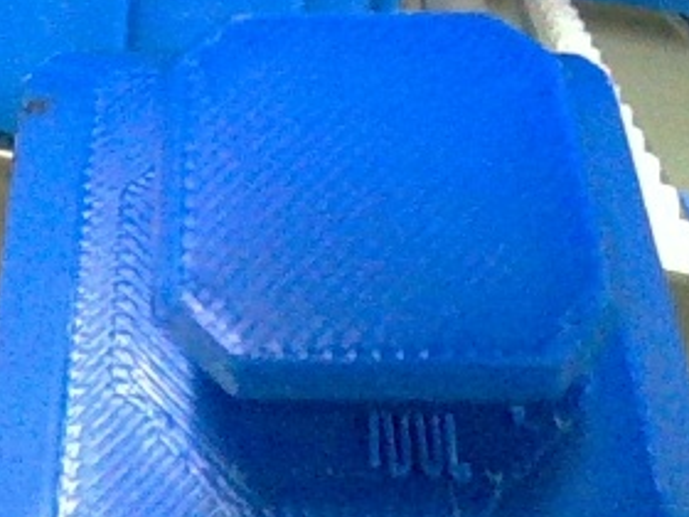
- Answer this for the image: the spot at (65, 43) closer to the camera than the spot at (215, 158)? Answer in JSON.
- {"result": false}
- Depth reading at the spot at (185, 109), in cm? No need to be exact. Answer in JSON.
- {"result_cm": 7}
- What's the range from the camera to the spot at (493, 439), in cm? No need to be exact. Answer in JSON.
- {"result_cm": 6}
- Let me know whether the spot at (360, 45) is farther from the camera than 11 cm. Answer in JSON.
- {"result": false}
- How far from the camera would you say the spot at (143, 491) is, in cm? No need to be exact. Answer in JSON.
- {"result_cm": 6}
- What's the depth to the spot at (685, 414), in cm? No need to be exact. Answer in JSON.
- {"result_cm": 7}
